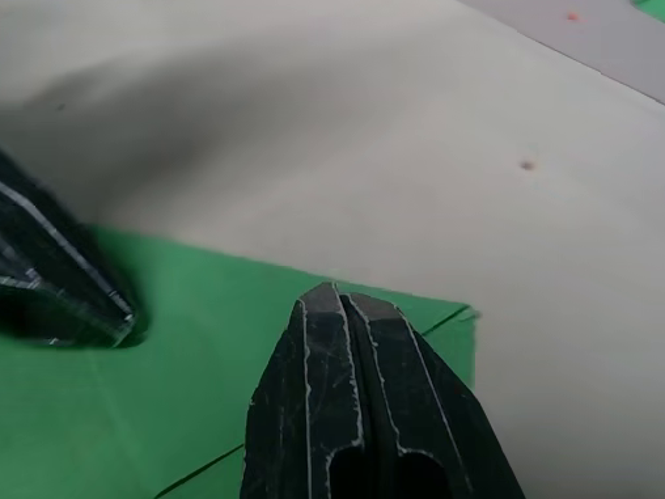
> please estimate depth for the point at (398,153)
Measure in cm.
Roughly 14.2 cm from the viewpoint.
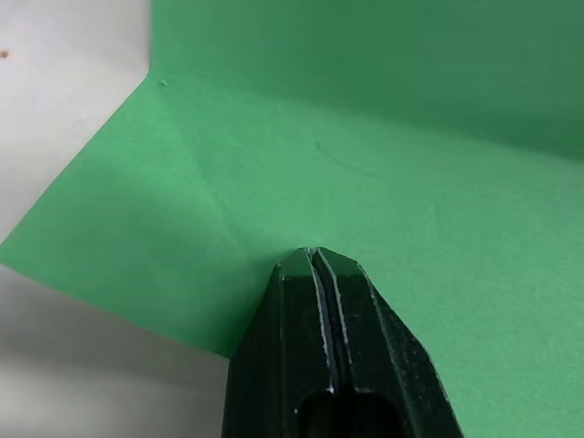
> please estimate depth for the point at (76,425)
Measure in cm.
Roughly 8.9 cm from the viewpoint.
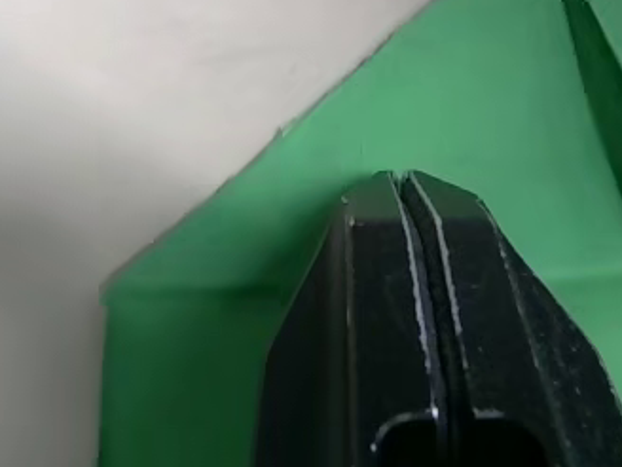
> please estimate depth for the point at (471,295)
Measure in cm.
Roughly 6.8 cm from the viewpoint.
